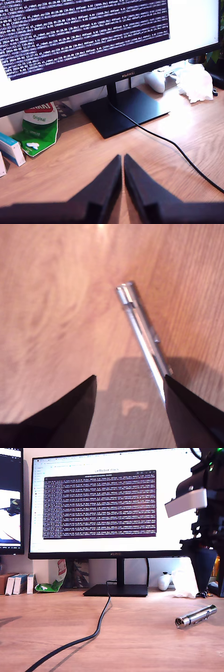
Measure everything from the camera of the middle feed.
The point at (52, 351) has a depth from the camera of 18.8cm.
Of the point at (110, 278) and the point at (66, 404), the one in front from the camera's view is the point at (66, 404).
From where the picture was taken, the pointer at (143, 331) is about 16.8cm away.
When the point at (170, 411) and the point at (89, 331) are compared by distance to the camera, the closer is the point at (170, 411).
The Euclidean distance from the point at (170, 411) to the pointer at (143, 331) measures 7.1cm.
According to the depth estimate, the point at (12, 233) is 17.4cm from the camera.
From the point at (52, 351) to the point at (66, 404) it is 10.1cm.
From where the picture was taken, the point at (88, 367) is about 18.8cm away.
